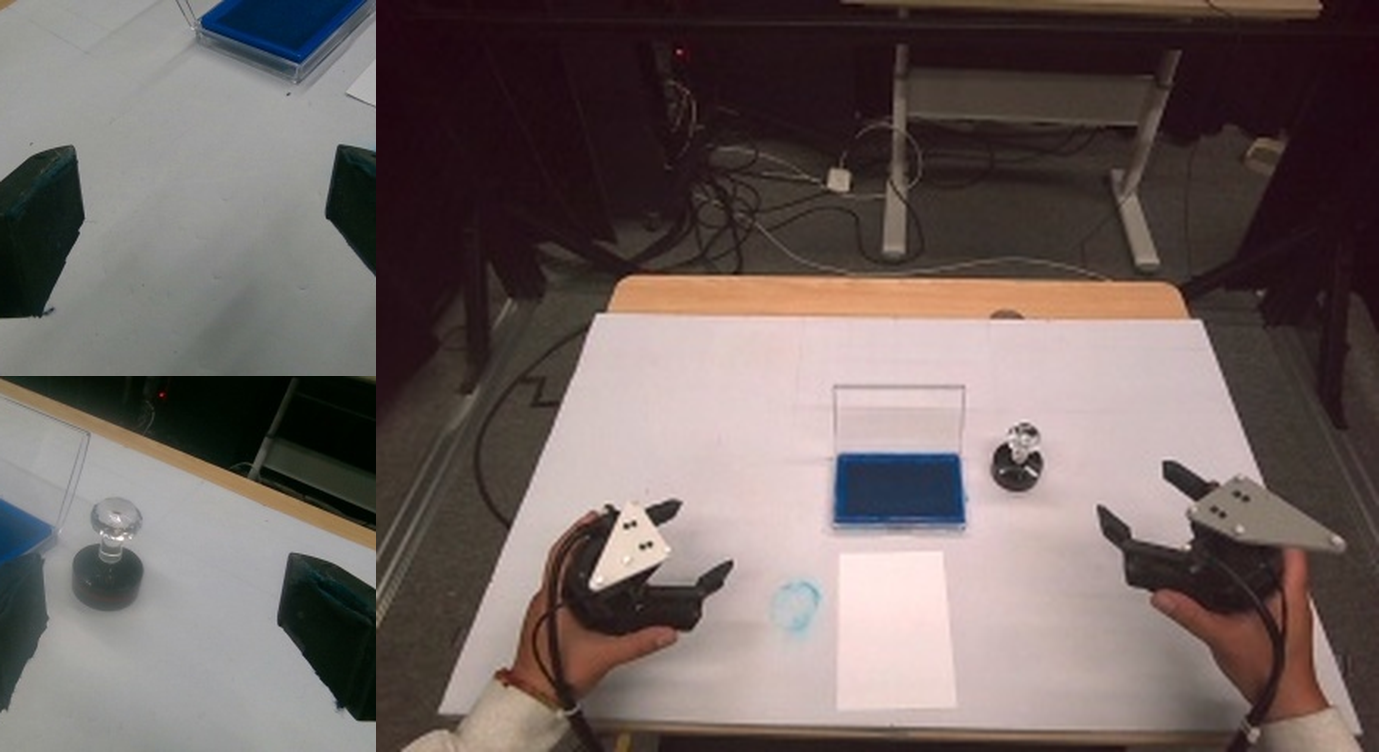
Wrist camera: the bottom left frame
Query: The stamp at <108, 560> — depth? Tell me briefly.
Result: About 240 mm.
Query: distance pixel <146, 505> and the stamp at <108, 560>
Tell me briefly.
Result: My estimate is 140 mm.
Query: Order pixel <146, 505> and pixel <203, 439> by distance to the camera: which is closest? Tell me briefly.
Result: Pixel <146, 505> is closest.
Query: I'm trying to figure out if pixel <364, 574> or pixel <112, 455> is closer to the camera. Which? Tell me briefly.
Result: Pixel <364, 574> sits closer.
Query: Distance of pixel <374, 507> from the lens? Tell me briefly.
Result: Pixel <374, 507> sits about 1678 mm away.
